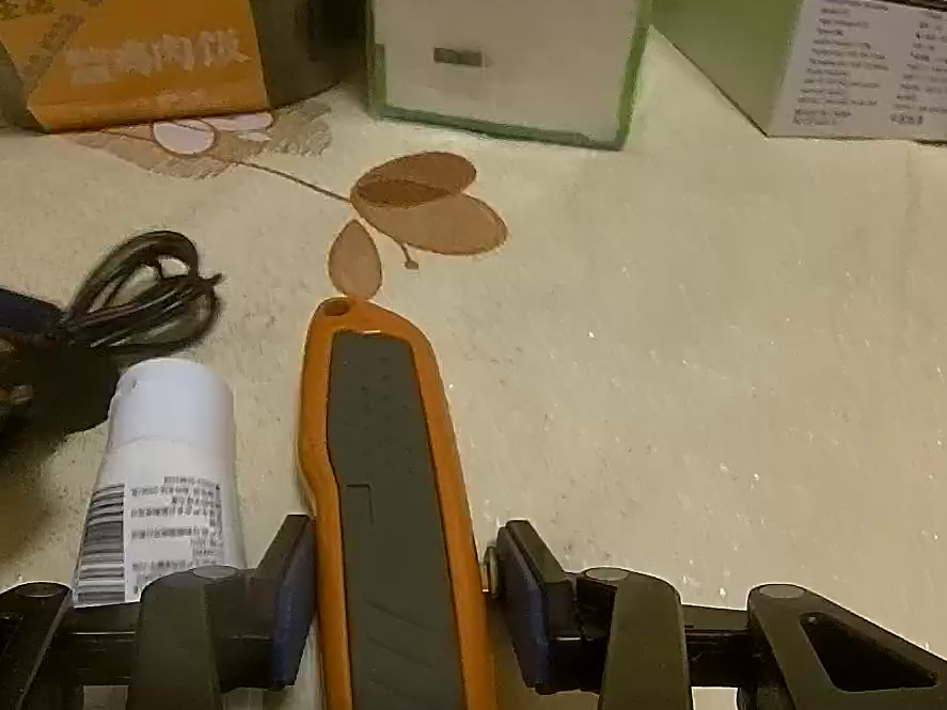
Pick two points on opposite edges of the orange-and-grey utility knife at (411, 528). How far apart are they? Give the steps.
Actual span ~ 2.6 cm
Endpoints: (317, 538), (471, 523)
Apparent span = sqrt((471 - 317)**2 + (538 - 523)**2) = 155 px
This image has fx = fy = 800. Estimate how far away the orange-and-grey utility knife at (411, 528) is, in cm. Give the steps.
Distance = focal length * actual span / apparent span = 800 * 2.6 / 155 = 13.4 cm
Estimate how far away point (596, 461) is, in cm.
18.1
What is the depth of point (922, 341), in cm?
21.1
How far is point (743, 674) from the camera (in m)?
0.08
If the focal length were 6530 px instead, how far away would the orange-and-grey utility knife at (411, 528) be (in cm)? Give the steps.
Distance = focal length * actual span / apparent span = 6530 * 2.6 / 155 = 109.5 cm
